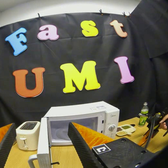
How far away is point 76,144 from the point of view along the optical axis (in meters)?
0.11

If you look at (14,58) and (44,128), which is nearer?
(44,128)

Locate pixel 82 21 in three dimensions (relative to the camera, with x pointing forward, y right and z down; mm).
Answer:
(978, 48, -777)

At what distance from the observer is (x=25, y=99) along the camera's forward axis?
79.6 cm

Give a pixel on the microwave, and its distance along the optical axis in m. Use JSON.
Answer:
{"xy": [84, 117], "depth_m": 0.506}

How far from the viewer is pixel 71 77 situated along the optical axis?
2.955 ft

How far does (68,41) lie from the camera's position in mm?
938

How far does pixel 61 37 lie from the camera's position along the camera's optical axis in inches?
36.53

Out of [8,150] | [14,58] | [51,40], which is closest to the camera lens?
[8,150]

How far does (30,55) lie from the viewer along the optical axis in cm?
84.5

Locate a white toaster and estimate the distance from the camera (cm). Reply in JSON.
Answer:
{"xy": [28, 135], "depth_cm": 40.5}

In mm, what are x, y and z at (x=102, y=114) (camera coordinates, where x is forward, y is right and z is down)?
(524, 108, 174)

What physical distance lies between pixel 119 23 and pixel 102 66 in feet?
2.31

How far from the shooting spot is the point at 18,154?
13.86 inches

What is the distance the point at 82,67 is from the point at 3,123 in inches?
38.42

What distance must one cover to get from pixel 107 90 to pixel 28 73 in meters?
0.74

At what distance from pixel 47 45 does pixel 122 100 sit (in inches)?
37.03

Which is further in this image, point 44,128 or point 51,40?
point 51,40

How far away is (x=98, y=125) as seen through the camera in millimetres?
528
